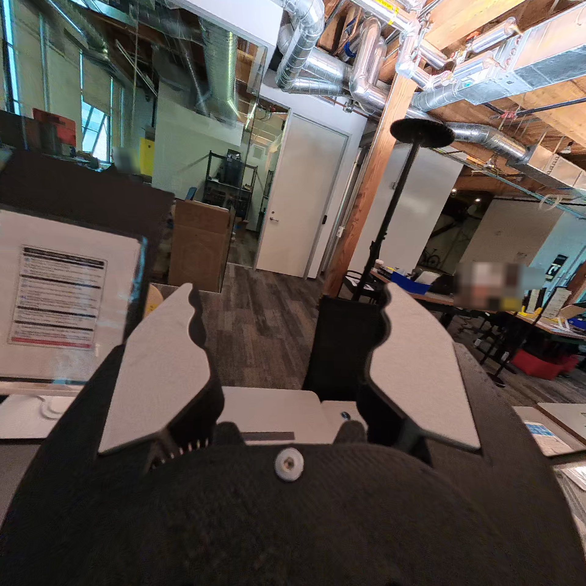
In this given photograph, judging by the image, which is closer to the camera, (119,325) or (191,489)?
(191,489)

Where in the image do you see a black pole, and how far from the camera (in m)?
(392, 206), 1.769 m

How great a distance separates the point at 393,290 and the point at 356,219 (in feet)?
9.82

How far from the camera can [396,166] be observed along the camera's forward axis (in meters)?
4.69

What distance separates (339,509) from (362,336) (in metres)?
1.06

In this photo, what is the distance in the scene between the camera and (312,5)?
1901 mm

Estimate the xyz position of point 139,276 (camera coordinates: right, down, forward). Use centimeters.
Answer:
(-30.0, -3.3, 48.3)

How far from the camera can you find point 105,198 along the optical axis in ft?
1.65

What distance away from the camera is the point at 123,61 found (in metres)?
4.83

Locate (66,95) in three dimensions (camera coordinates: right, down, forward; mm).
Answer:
(-4287, -3742, 4663)

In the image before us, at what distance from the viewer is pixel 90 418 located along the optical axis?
0.205 ft

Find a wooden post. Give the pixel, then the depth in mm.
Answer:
[368, 197], 2826 mm

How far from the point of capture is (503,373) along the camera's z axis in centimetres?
318.5

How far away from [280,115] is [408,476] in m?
4.51

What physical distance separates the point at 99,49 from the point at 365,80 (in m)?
4.78

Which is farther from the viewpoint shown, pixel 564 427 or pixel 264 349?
pixel 264 349

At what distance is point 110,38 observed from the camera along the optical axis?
14.160ft

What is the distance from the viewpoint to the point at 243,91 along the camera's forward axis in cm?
489.2

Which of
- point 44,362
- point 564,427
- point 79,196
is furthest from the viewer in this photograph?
point 564,427
